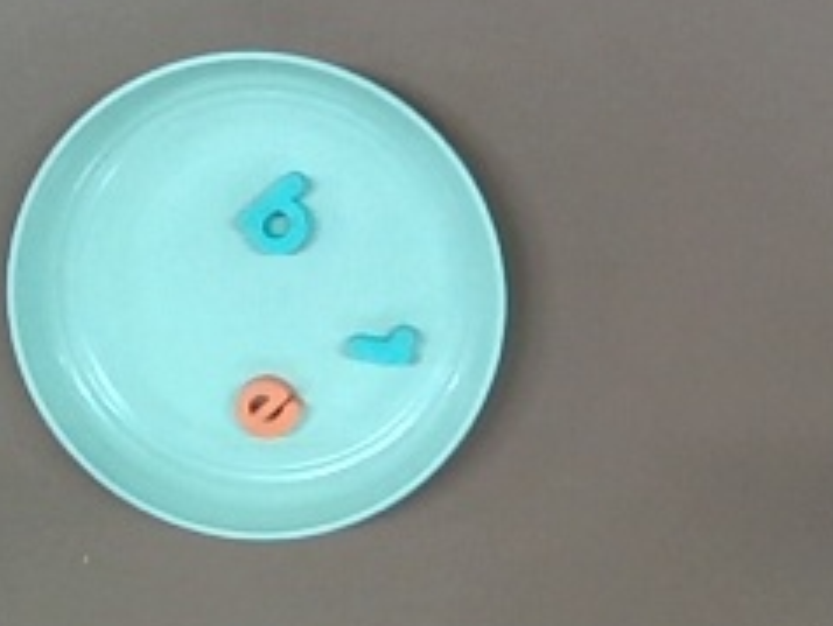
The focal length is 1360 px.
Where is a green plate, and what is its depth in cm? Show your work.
Position in the image: (173, 281)
Edge pixels: (8, 295), (505, 295)
Size in pixels = 505 - 8 = 497 px
Physical size ≈ 19.9 cm
Distance from the camera = focal length × physical size / size in pixels = 1360 × 19.9 / 497 = 54.5 cm
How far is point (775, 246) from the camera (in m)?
0.555
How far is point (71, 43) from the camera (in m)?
0.550
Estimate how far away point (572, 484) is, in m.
0.571
